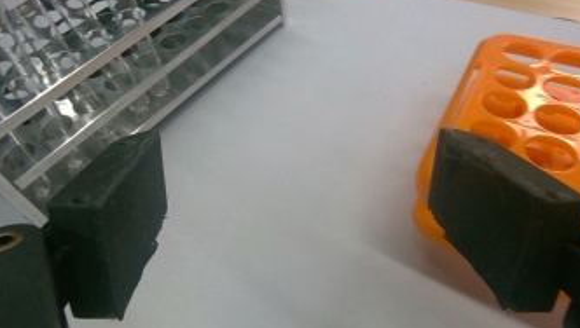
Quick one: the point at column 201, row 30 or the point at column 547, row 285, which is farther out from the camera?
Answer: the point at column 201, row 30
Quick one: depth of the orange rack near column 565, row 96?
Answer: 0.184 m
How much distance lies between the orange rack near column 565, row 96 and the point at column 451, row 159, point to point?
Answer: 0.131 m
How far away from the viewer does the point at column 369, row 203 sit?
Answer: 0.208 m
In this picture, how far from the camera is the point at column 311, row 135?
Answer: 0.244 m
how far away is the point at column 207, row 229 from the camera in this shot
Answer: 0.205 m
